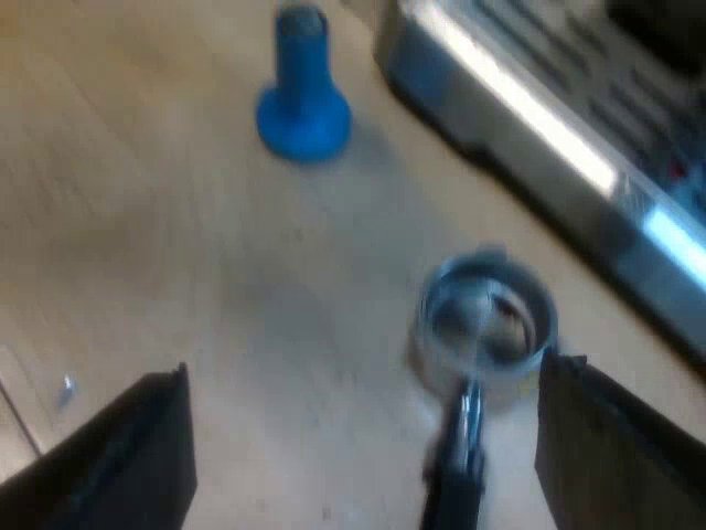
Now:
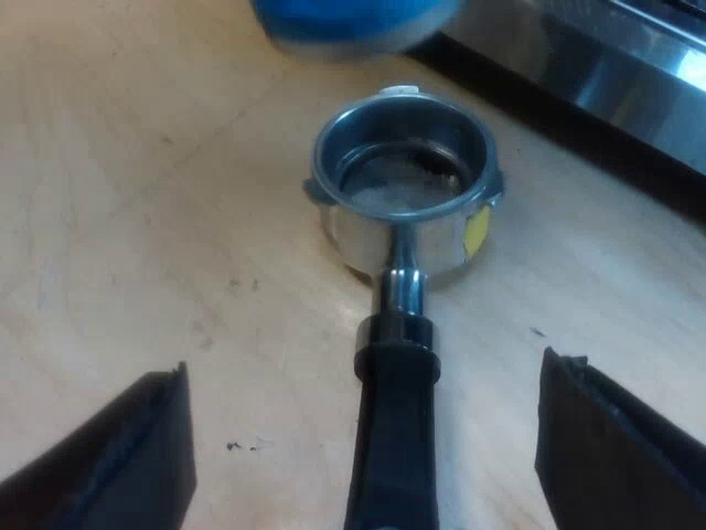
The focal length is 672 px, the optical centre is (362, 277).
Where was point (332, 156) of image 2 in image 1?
[432, 298]
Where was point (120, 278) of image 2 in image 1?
[255, 357]
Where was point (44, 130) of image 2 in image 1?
[204, 213]
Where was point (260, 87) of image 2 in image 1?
[376, 198]
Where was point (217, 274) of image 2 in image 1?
[327, 366]
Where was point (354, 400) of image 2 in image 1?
[419, 492]
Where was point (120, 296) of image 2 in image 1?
[254, 373]
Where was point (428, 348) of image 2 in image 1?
[481, 471]
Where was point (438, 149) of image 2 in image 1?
[513, 300]
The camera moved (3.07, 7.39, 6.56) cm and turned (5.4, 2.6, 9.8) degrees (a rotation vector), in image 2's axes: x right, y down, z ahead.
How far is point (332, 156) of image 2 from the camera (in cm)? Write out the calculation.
In image 1: (432, 298)
Lens distortion: small
Corrected for the turn = (432, 298) rotated by (-5.4, -2.6, -9.8) degrees = (410, 352)
Shift in y = 352 - 156 = 196 px
Pixels from centre = 352 - 277 = 75 px
Depth = (focal length · move down - pixels from centre · move ahead) / shift = (672 · 7.39 - 75 · 6.56) / 196 = (4966.08 - 492) / 196 = 4474.08 / 196 = 22.8 cm
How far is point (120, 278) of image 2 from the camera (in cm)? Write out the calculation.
In image 1: (255, 357)
Lens distortion: small
Corrected for the turn = (255, 357) rotated by (-5.4, -2.6, -9.8) degrees = (243, 443)
Shift in y = 443 - 278 = 165 px
Pixels from centre = 443 - 277 = 166 px
Depth = (focal length · move down - pixels from centre · move ahead) / shift = (672 · 7.39 - 166 · 6.56) / 165 = (4966.08 - 1088.96) / 165 = 3877.12 / 165 = 23.5 cm
